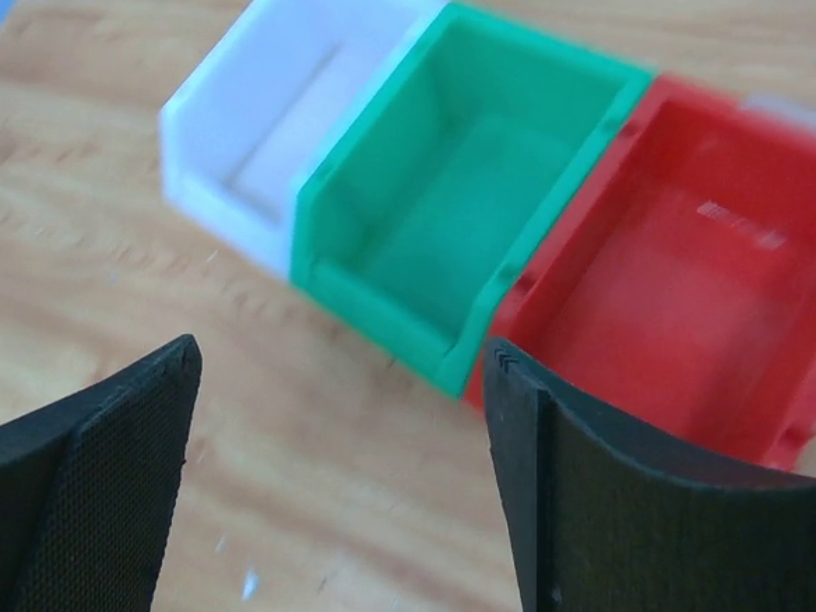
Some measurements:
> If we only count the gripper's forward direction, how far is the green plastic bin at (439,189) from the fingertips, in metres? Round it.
0.21 metres
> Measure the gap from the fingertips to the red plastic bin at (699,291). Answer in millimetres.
247 millimetres
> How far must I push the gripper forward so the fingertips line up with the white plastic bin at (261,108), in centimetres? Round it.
28 centimetres
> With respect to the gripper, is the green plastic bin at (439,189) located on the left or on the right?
Right
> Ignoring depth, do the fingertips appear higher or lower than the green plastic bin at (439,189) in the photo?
Lower
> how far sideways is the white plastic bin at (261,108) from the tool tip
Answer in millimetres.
Left by 69 millimetres
